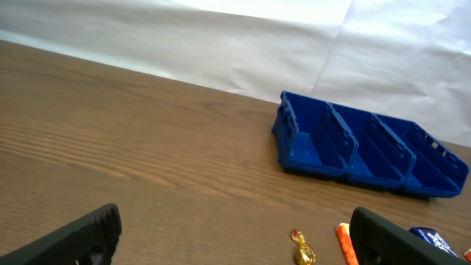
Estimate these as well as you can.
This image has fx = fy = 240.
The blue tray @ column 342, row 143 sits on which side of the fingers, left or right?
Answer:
right
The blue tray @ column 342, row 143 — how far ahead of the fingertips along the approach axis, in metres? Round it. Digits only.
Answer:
0.28
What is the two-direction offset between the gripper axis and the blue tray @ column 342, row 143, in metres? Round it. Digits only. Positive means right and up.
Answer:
0.16, -0.11
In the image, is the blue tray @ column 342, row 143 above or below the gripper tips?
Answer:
above
